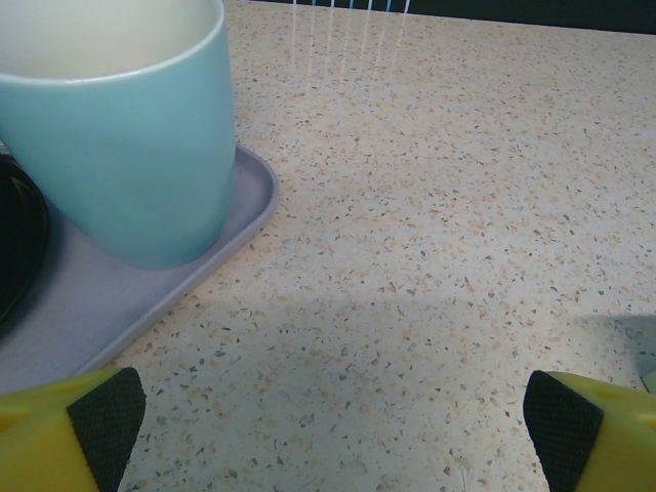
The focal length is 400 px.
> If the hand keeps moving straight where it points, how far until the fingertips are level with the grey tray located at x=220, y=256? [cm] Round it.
9 centimeters
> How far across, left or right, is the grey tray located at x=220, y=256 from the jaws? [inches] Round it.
2 inches left
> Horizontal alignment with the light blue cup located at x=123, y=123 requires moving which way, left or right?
Left
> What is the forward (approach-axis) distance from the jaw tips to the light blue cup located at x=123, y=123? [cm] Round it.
5 centimeters
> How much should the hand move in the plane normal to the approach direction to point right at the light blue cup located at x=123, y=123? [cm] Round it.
6 centimeters left, 5 centimeters up
